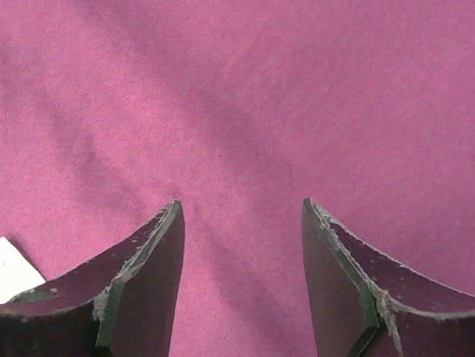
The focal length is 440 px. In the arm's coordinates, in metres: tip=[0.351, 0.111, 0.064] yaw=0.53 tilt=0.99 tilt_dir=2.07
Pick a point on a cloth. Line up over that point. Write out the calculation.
Cloth: pixel (409, 68)
Where the gripper would land: (236, 211)
Gap right in the picture: about 0.083 m
Gap up in the picture: about 0.068 m
Picture right, in the arm's axes = (cos(yaw), sin(yaw)) = (cos(0.53), sin(0.53)) = (0.863, 0.506)
Picture up, in the arm's axes = (-sin(yaw), cos(yaw)) = (-0.506, 0.863)
Move = gap right * picture right + gap up * picture up = 0.083 * (0.863, 0.506) + 0.068 * (-0.506, 0.863) = (0.037, 0.101) m
Target = tip + move = (0.351, 0.111) + (0.037, 0.101) = (0.388, 0.212) m
Length of the move = sqrt(0.037^2 + 0.101^2) = 0.108 m
Already lined up (within 0.02 m)? 0.108 >= 0.02, so no
